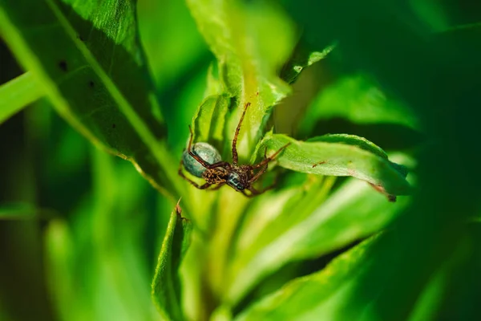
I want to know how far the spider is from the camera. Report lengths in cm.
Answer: 13.9 cm
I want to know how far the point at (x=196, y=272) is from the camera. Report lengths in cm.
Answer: 12.8 cm
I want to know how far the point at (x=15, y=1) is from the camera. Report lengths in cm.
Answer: 9.6 cm
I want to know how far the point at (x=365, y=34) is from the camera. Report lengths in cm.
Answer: 10.0 cm
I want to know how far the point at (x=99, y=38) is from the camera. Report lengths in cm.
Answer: 10.9 cm
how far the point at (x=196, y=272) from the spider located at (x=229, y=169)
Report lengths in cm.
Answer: 2.0 cm
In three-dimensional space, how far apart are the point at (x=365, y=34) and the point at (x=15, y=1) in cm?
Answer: 4.1 cm
